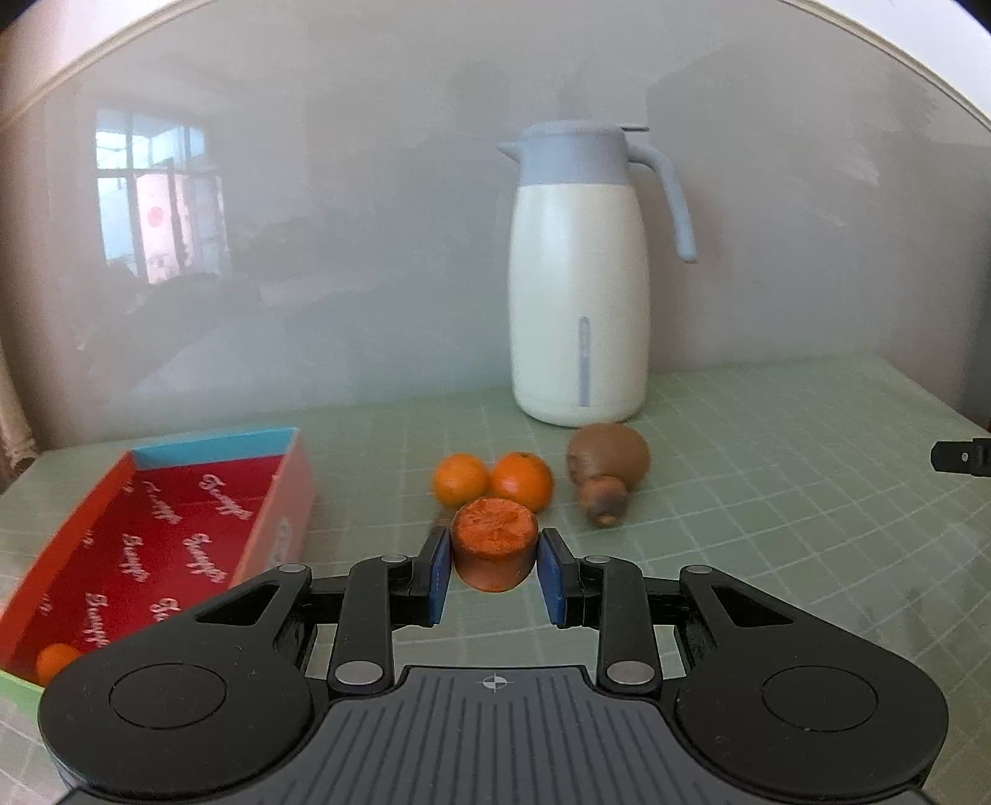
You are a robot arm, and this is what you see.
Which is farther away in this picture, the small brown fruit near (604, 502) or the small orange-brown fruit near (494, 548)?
small brown fruit

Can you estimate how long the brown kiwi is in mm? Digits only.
59

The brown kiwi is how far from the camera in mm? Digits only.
300

